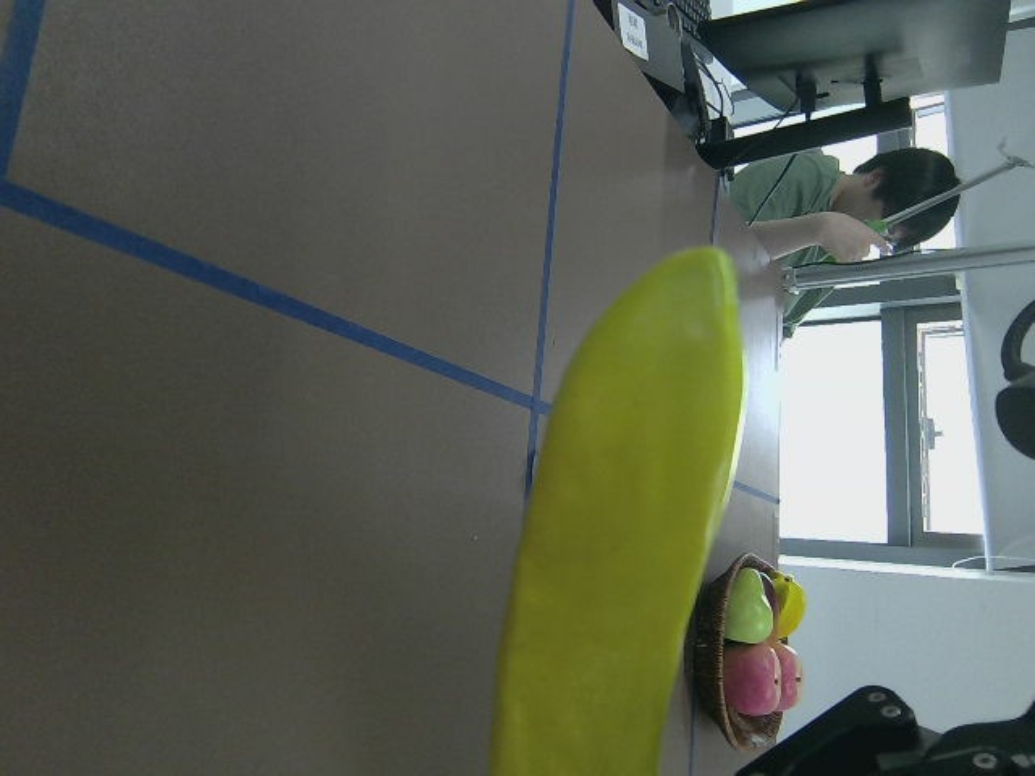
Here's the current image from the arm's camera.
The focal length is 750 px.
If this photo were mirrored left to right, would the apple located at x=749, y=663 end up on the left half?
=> yes
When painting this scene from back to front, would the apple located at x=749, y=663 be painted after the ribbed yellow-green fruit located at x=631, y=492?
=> no
